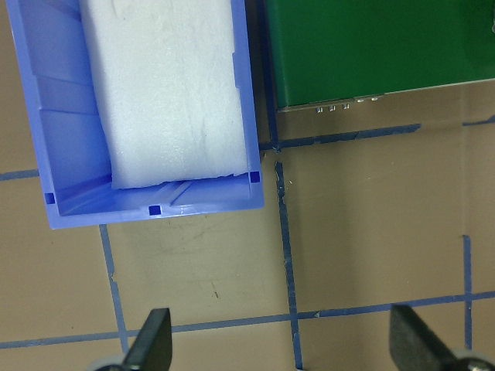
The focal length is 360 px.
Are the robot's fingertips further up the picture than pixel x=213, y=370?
Yes

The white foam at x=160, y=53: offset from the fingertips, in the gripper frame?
Left: 112 mm, up: 176 mm, forward: 252 mm

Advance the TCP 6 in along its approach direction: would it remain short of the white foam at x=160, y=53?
Yes

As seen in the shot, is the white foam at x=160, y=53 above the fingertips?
Yes

